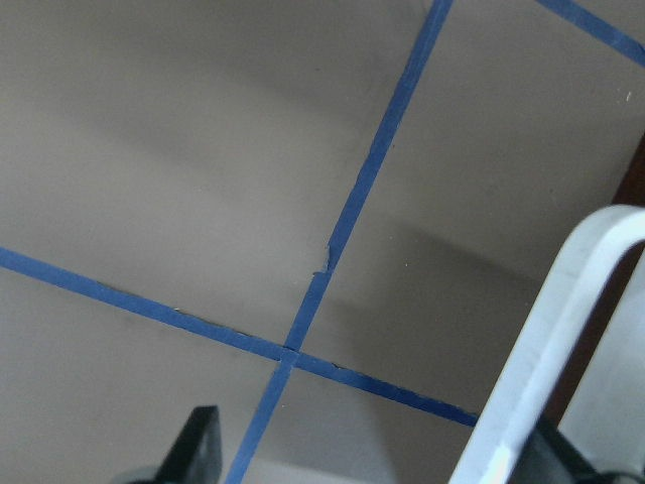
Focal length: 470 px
<question>Measure how far the point at [156, 178] and the point at [332, 40] are from each other. (in millimetres)</question>
<answer>118</answer>
<question>From this vantage point, how far off is the point at [440, 32]? (in millimetres)</question>
<answer>252</answer>
<question>For this image, determine the depth of the point at [156, 178]. (in millimetres)</question>
<answer>246</answer>
<question>I'd like the distance from the camera to the point at [398, 180]. (in millimetres)</question>
<answer>266</answer>
<question>Tell me if the point at [332, 40] is beyond 110 millimeters from the camera. Yes or no?</question>
<answer>Yes</answer>
<question>how far away is the point at [94, 463] from the camera in this shot
(in millimetres)</question>
<answer>273</answer>
<question>Tell me the distance from the viewpoint to the point at [553, 396]. (in millimetres)</question>
<answer>252</answer>
<question>How much distance separates the camera from the point at [232, 222]? (in millimetres)</question>
<answer>256</answer>
